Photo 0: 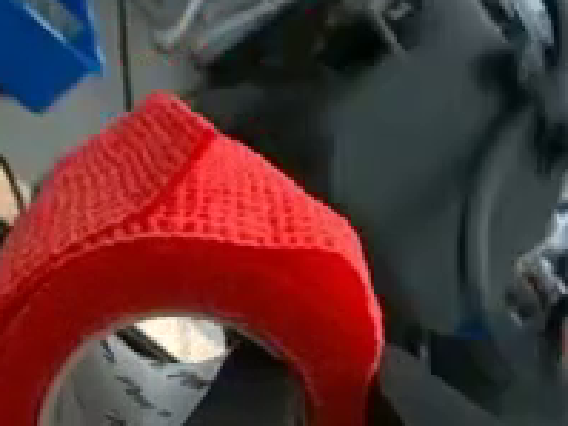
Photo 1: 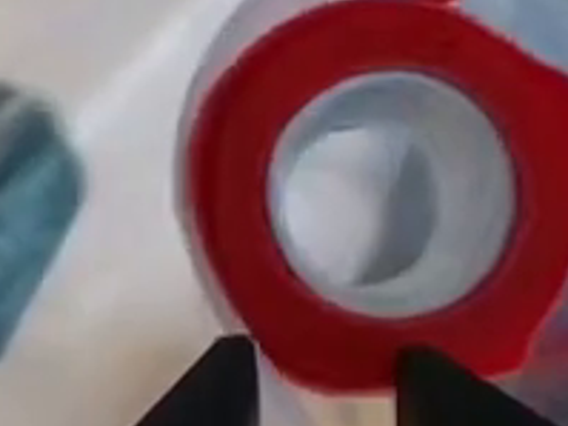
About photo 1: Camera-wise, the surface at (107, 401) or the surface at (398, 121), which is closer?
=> surface at (398, 121)
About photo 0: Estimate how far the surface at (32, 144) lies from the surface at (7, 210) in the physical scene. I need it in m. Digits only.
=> 2.167
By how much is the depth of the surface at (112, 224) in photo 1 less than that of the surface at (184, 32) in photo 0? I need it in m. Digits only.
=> 4.545
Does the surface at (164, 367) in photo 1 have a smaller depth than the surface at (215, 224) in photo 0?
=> no
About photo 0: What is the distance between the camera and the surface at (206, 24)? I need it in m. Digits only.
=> 5.201
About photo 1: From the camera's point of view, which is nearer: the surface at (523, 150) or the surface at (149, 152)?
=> surface at (523, 150)
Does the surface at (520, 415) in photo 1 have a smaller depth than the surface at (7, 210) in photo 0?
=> yes
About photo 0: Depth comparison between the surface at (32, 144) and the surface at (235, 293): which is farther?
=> surface at (32, 144)
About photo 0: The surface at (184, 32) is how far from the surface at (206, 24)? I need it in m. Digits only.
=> 0.216
